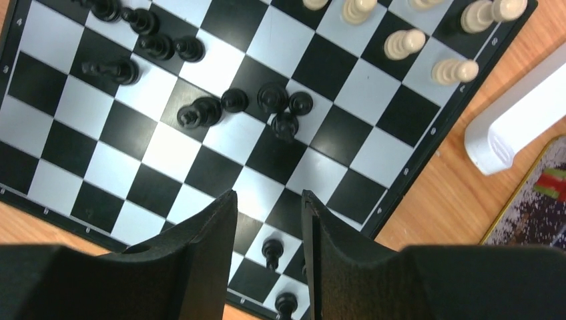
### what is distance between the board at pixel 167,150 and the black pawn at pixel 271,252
around 0.101 metres

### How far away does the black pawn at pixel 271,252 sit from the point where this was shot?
around 0.204 metres

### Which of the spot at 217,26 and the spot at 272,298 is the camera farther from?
the spot at 272,298

